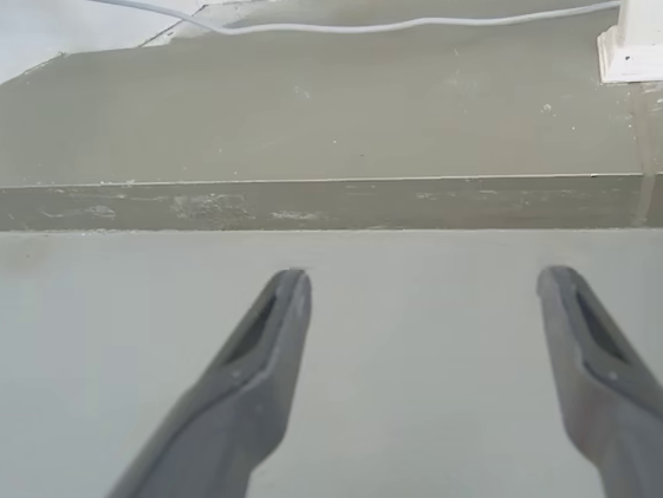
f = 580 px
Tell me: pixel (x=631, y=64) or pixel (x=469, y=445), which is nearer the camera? pixel (x=469, y=445)
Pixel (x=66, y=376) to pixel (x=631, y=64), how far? 61.9 centimeters
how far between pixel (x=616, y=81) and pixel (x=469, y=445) 36.4 centimeters
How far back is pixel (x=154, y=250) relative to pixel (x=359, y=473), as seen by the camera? 21.6 centimeters
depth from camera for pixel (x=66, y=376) 59.4 centimeters
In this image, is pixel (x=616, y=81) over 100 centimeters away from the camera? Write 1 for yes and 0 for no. 0
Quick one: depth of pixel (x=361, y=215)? 57.9 centimeters
